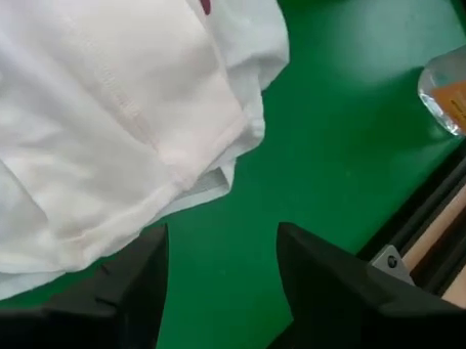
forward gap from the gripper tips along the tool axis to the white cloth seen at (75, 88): 3.3 centimetres.
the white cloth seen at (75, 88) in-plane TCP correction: Left 5.5 centimetres / up 4.5 centimetres.
